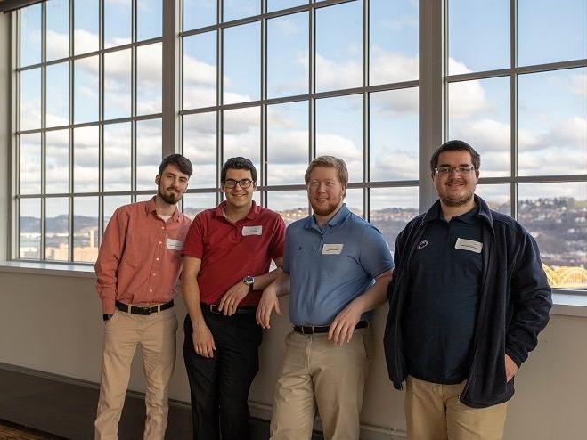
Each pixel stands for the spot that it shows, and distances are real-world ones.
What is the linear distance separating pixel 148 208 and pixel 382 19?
5.45 ft

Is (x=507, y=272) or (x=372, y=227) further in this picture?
(x=372, y=227)

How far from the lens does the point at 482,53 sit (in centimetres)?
288

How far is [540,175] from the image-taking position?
2701 millimetres

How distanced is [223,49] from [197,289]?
1739 millimetres

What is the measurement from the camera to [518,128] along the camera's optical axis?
2.75 meters

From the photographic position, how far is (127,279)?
3.16 metres

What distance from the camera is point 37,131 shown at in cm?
492

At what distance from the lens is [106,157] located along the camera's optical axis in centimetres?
452

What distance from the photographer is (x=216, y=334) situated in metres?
2.95

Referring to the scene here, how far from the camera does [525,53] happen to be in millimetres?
2757

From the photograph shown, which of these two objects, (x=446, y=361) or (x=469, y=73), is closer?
(x=446, y=361)

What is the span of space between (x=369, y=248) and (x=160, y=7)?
2656mm

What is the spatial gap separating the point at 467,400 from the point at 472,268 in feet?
1.54

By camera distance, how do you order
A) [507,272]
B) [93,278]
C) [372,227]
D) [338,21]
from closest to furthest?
1. [507,272]
2. [372,227]
3. [338,21]
4. [93,278]

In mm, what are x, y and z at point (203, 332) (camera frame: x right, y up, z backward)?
(-448, -561, -2917)

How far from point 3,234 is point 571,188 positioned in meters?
4.48

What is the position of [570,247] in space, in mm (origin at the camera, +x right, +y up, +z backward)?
(1272, -125, -2649)

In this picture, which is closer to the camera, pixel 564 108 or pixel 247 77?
pixel 564 108

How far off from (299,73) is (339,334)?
5.76 ft

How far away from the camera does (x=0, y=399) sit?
4.47 meters

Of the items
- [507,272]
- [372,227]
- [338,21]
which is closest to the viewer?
[507,272]

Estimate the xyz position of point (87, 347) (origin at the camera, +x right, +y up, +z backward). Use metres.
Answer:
(-1.42, -0.89, -4.07)
